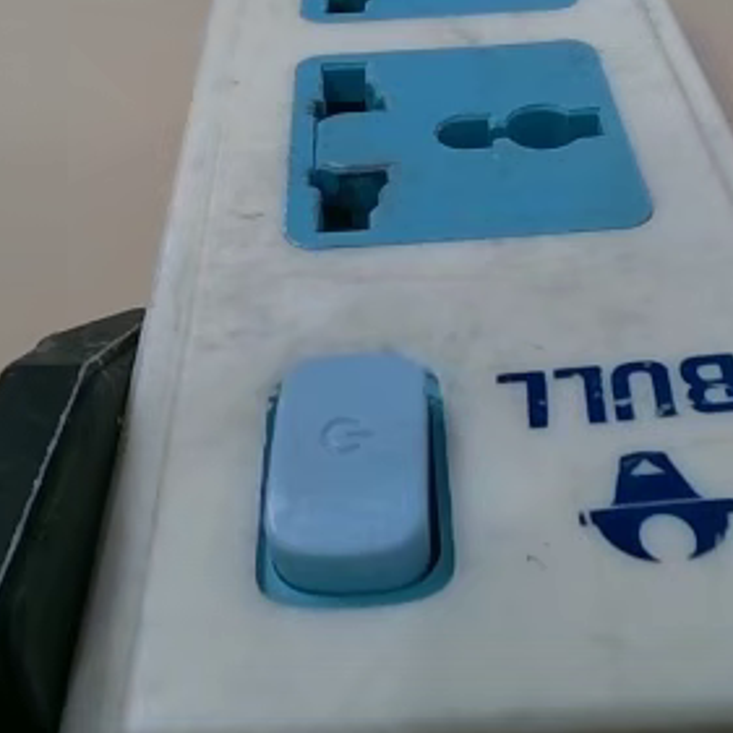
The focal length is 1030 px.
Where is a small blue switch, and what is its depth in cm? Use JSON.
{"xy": [345, 496], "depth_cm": 6.6}
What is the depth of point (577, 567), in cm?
6.5
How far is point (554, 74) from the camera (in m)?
0.109
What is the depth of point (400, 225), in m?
0.090
